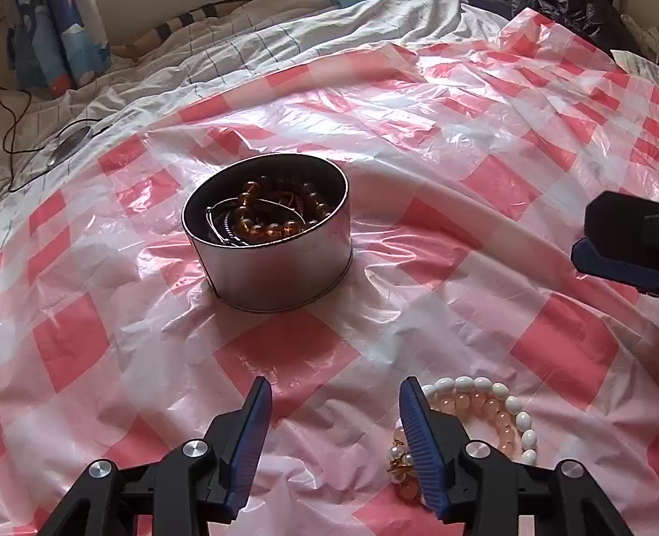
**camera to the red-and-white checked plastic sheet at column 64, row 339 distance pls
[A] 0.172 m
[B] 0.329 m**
[A] 0.172 m

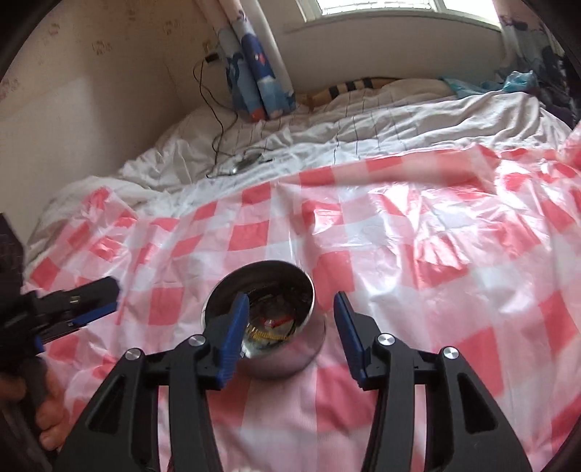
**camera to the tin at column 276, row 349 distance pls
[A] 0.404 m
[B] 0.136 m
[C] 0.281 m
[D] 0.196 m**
[B] 0.136 m

